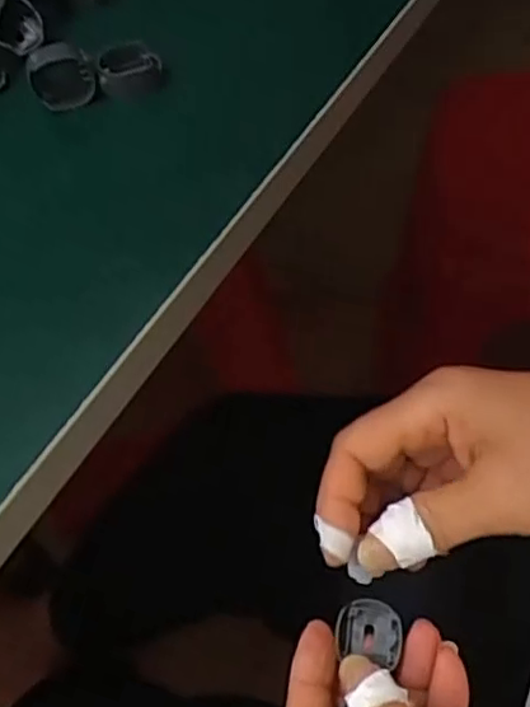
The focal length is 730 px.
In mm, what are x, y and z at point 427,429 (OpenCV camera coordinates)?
(60, 28, 271)

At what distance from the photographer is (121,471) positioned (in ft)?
2.040

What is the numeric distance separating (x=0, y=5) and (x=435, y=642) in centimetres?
34.2

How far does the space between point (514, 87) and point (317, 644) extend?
2.104 feet

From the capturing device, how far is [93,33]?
1.269ft

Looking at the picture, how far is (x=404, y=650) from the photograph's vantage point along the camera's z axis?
11.30 inches

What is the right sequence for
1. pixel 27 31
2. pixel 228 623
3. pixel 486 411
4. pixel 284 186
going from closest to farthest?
pixel 486 411
pixel 284 186
pixel 27 31
pixel 228 623

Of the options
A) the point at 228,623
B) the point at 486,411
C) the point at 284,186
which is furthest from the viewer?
the point at 228,623

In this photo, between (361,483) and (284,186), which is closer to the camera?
(361,483)

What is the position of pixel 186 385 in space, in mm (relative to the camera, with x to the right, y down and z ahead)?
(-63, 26, 596)

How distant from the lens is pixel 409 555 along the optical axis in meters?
0.276

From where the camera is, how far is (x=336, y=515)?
0.277m

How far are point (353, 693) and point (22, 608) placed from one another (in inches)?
24.97

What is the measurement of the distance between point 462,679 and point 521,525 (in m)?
0.069

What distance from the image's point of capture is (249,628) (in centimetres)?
54.2

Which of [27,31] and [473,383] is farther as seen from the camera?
[27,31]

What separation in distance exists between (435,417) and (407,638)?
88 mm

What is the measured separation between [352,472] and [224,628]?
0.342m

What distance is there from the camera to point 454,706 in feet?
0.924

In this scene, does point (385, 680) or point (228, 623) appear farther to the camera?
point (228, 623)

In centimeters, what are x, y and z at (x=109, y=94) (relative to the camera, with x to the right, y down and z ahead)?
(-7.1, -11.9, 33.1)

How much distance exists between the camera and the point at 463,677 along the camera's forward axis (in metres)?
0.283

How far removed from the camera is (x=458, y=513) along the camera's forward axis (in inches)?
10.44
